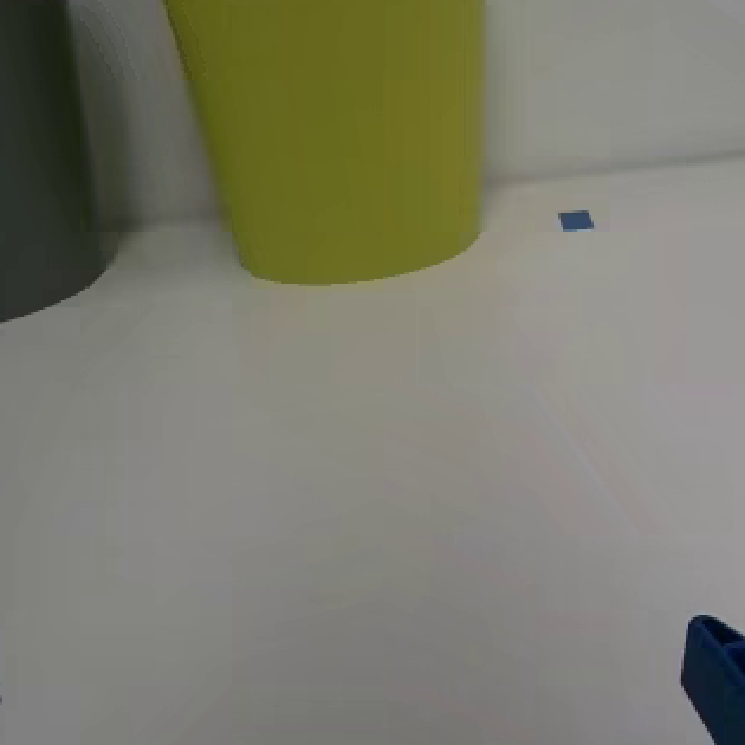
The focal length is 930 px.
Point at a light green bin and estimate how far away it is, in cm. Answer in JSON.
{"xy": [327, 29], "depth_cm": 46.5}
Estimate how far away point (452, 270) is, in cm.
53.1
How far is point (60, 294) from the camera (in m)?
0.576
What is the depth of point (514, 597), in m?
0.276
